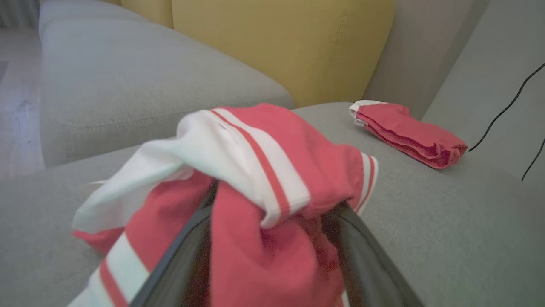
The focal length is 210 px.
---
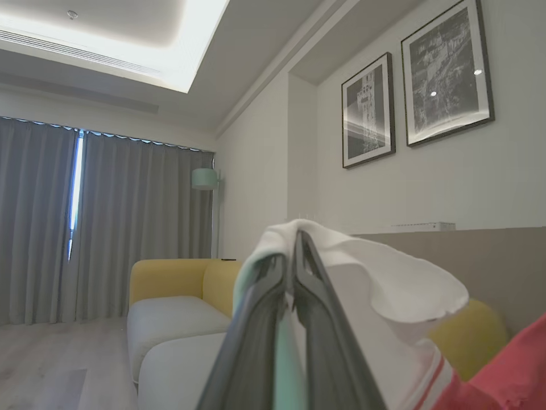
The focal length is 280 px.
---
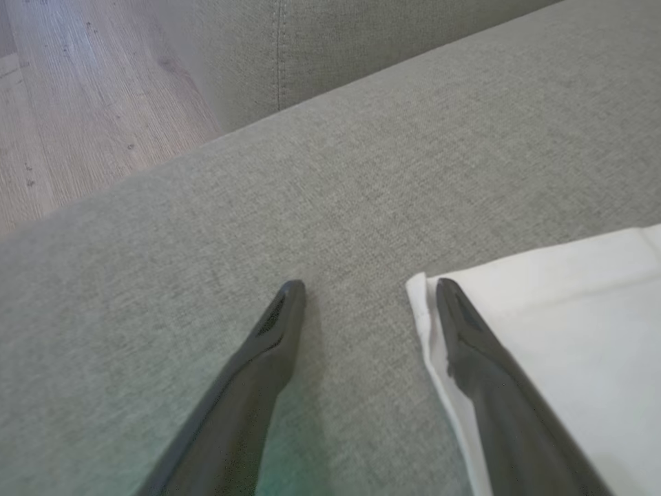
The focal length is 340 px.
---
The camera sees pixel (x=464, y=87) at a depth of 14.6 centimeters.
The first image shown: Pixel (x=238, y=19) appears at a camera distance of 75.0 centimeters.
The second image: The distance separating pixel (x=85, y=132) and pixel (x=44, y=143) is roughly 39.9 centimeters.
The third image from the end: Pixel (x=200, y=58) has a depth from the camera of 60.1 centimeters.
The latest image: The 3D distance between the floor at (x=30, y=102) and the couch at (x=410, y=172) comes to 79.9 centimeters.
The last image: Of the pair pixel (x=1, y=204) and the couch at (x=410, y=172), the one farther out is pixel (x=1, y=204).
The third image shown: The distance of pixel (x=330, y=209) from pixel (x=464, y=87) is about 8.6 centimeters.
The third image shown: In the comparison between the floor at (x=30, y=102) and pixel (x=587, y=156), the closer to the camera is pixel (x=587, y=156).
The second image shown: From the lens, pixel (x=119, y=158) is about 329.0 centimeters away.
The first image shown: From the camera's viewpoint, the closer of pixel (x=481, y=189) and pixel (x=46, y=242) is pixel (x=46, y=242).
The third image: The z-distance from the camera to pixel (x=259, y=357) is 7.5 centimeters.
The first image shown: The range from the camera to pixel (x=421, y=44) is 62.3 centimeters.
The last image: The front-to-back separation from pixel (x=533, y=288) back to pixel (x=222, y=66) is 19.9 centimeters.
